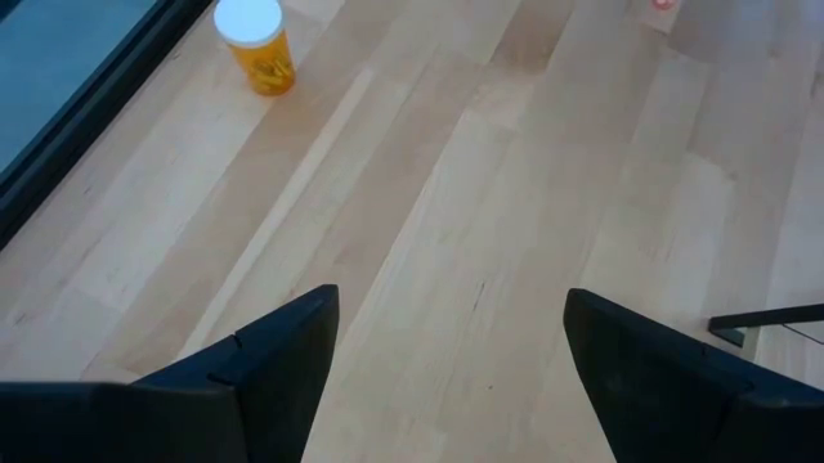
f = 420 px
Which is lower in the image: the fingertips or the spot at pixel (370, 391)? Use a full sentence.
The spot at pixel (370, 391) is lower in the image.
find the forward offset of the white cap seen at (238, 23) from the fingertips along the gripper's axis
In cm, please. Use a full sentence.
Along where the gripper points, the separation between its tips and the white cap seen at (238, 23) is 21.8 cm.
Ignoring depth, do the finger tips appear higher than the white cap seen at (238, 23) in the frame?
No.
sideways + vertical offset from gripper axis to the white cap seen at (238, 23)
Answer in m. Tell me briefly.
Go 0.132 m left and 0.095 m up.
